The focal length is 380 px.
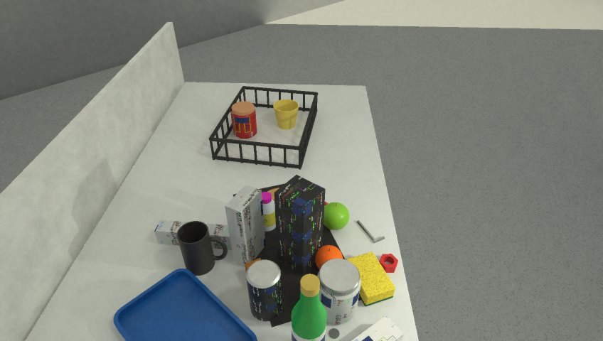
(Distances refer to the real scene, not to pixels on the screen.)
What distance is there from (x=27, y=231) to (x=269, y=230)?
512 millimetres

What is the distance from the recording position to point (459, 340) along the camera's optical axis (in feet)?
5.431

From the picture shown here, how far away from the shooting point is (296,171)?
1.173 meters

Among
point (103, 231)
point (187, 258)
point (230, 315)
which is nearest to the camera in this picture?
point (230, 315)

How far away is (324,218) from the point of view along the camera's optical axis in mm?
955

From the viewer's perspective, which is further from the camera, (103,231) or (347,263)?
(103,231)

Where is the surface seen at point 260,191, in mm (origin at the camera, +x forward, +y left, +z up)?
(830, 88, -45)

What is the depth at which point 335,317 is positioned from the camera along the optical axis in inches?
29.90

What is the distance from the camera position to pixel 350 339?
0.759 m

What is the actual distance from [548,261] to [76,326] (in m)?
2.124

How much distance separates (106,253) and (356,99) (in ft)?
3.410

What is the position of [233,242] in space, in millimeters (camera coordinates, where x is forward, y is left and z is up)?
(856, 151, -161)

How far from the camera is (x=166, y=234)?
92.0 cm

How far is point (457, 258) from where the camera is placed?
2.004 m

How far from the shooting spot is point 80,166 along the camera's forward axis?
0.932m

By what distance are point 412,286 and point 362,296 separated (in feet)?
3.825

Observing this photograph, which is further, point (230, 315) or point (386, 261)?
point (386, 261)
